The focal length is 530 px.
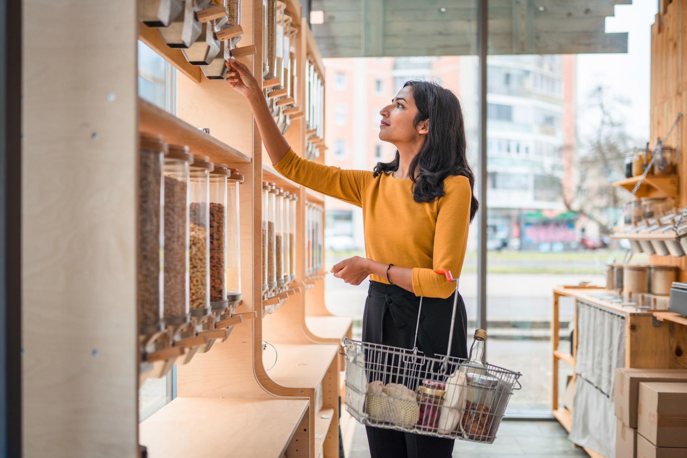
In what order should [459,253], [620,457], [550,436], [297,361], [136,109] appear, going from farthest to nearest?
[550,436] > [620,457] > [297,361] > [459,253] > [136,109]

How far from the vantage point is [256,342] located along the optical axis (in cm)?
154

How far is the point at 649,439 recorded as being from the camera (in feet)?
7.99

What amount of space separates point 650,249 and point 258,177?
8.03 ft

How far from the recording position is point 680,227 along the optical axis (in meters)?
2.65

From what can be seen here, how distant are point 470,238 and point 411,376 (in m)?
2.69

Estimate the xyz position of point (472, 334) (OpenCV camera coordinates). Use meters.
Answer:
(0.92, 0.75, 3.79)

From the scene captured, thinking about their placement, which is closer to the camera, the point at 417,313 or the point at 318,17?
the point at 417,313

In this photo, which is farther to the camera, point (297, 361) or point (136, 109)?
point (297, 361)

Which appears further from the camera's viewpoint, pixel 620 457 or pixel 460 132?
pixel 620 457

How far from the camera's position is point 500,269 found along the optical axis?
12.5 ft

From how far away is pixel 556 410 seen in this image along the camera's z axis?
3643 mm

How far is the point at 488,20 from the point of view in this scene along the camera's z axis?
12.2 ft

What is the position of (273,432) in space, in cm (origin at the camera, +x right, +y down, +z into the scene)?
(-17, 50, 129)

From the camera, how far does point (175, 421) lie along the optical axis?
1341 mm

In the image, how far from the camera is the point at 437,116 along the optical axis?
1.64 meters

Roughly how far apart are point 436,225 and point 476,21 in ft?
8.98

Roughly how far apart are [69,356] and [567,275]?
3637 mm

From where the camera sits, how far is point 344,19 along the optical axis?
3787mm

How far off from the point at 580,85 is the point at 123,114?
3.69 meters

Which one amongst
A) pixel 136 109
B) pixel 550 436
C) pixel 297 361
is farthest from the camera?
pixel 550 436

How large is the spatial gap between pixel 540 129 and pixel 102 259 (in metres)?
3.59

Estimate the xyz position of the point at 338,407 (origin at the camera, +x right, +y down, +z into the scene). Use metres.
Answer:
(-0.02, 0.84, 2.49)
